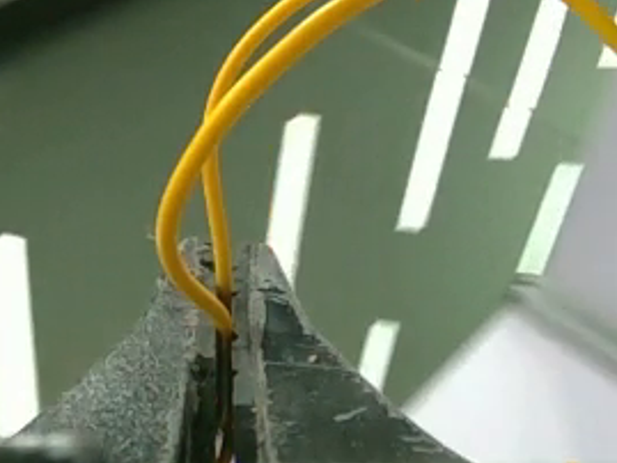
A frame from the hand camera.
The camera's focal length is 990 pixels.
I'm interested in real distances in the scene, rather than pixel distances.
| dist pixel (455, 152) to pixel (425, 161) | 0.06 m |
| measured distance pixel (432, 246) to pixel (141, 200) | 0.41 m |
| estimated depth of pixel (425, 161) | 1.53 m |
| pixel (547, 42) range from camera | 1.86 m |
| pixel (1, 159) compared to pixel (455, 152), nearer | Pixel (1, 159) |
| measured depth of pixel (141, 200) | 1.33 m |
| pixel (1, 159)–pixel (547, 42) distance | 1.04 m |
